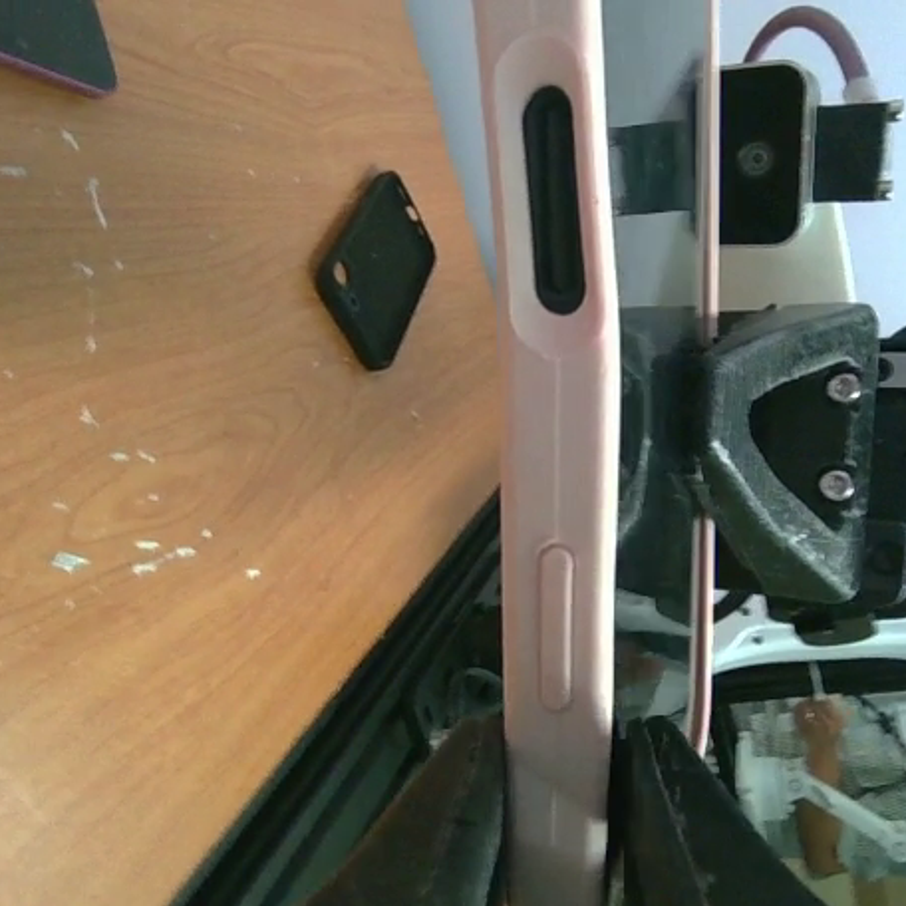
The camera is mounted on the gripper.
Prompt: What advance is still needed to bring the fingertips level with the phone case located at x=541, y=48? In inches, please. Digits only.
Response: 0.3

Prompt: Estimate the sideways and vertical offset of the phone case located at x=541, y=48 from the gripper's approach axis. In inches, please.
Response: 0.1 left, 3.0 up

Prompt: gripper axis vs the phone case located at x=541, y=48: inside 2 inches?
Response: Nope.

